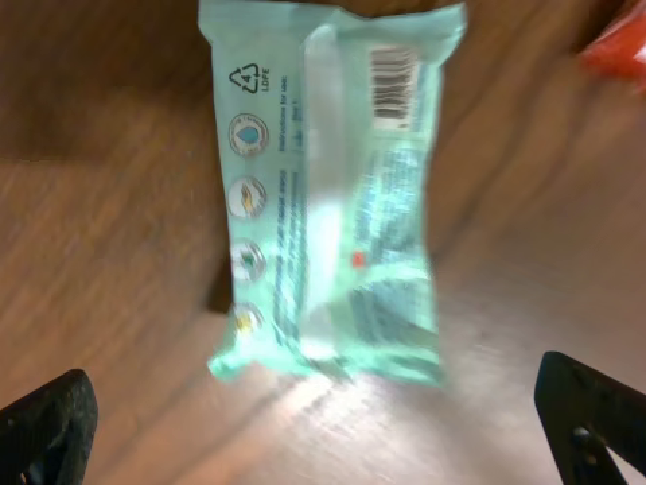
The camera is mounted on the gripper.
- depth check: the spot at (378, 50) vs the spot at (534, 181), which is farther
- The spot at (534, 181).
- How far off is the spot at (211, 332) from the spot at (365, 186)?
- ~0.083m.
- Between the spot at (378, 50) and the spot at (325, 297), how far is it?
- ~0.089m.
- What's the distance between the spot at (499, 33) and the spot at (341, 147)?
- ~0.073m.
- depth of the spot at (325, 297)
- ~0.162m.
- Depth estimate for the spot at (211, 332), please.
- ~0.174m.
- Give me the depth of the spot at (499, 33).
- ~0.160m.
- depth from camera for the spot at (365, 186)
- ~0.155m.
